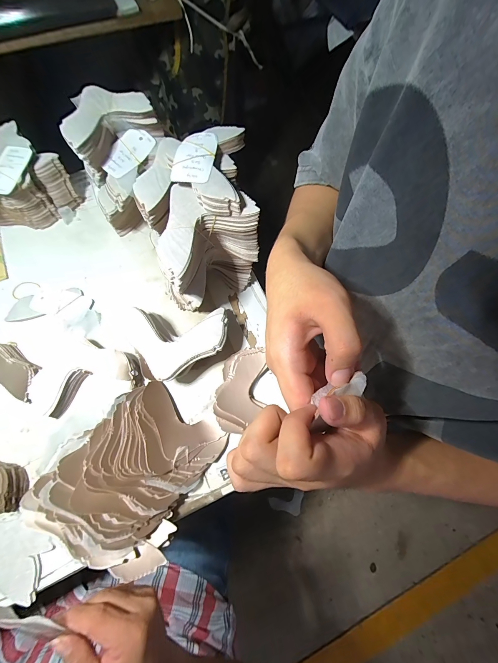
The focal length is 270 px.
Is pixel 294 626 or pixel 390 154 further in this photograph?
pixel 294 626

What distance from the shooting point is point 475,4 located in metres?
0.15

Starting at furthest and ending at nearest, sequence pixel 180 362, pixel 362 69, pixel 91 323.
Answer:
pixel 91 323 > pixel 180 362 > pixel 362 69

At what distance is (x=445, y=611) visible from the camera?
3.594 ft

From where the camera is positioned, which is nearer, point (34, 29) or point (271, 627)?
point (34, 29)

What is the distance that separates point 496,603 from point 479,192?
171.4 centimetres

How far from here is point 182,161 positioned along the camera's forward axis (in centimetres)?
35.8

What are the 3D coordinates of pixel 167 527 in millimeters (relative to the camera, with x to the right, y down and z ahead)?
(-111, 269, 373)

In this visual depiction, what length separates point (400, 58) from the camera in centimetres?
18.8

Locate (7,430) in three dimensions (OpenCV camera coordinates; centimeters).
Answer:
(-39.2, 16.1, 44.2)

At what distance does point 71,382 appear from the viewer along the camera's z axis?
0.45 metres

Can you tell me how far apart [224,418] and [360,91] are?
418 millimetres

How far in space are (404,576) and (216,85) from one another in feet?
6.26

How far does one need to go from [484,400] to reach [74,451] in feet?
1.54

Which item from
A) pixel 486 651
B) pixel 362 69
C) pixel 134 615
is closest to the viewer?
pixel 362 69

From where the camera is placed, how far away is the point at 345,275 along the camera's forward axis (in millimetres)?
269

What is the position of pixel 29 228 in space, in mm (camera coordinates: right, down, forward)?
(-446, -211, 554)

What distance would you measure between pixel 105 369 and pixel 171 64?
33.91 inches

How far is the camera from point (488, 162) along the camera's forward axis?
0.532ft

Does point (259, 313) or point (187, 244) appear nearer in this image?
point (187, 244)

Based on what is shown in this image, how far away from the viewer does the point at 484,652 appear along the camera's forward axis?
40.79 inches

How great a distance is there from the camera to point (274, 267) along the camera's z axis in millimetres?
225

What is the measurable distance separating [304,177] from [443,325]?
24.4cm
